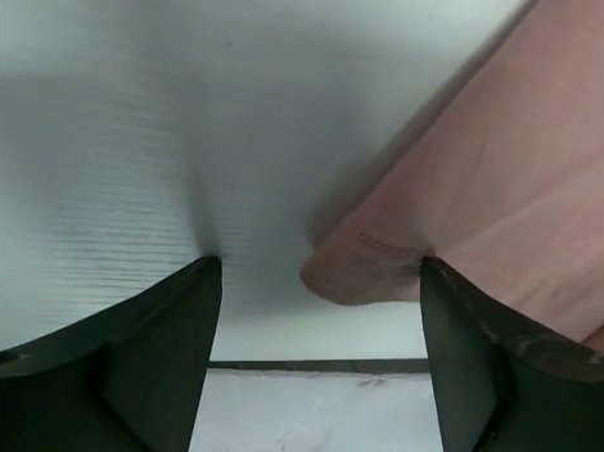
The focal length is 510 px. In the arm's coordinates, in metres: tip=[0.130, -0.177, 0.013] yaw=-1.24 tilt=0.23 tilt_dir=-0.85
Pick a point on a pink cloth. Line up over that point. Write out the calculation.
Pink cloth: pixel (584, 180)
Where the gripper would land: (315, 258)
Gap right in the picture ≈ 0.080 m
Gap up in the picture ≈ 0.018 m
Picture right, in the arm's axes = (cos(yaw), sin(yaw)) = (cos(-1.24), sin(-1.24)) = (0.325, -0.946)
Picture up, in the arm's axes = (-sin(yaw), cos(yaw)) = (0.946, 0.325)
Move = gap right × picture right + gap up × picture up = 0.080 × (0.325, -0.946) + 0.018 × (0.946, 0.325) = (0.043, -0.070) m
Goal = tip + move = (0.130, -0.177) + (0.043, -0.070) = (0.173, -0.247) m
Length of the move = √(0.043² + (-0.070)²) = 0.082 m
Lined up to begin with (within 0.02 m)? 0.082 ≥ 0.02, so no
